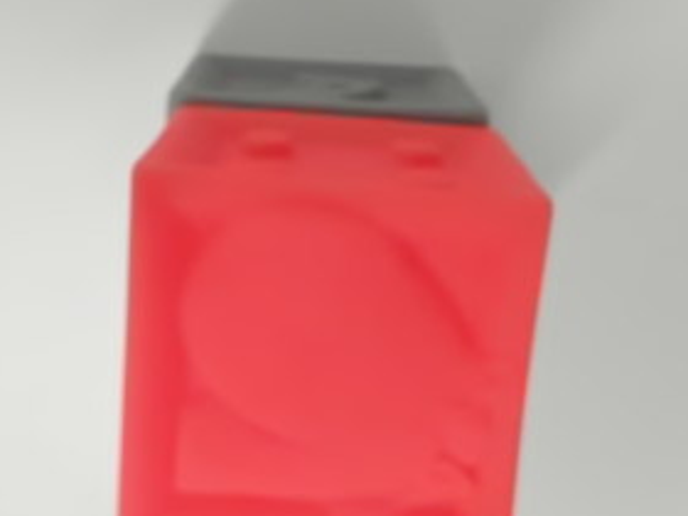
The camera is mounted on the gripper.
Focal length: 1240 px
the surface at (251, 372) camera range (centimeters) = 16.5
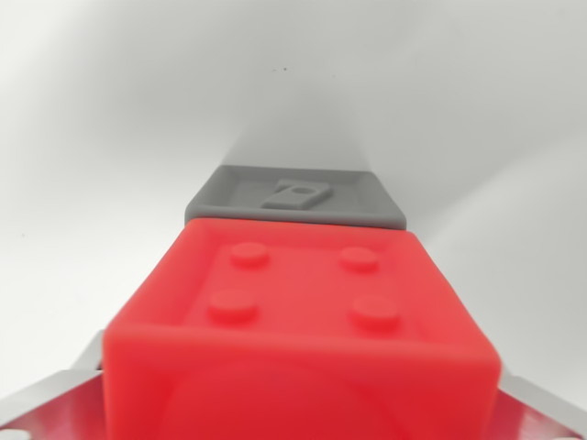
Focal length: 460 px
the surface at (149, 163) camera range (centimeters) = 16.2
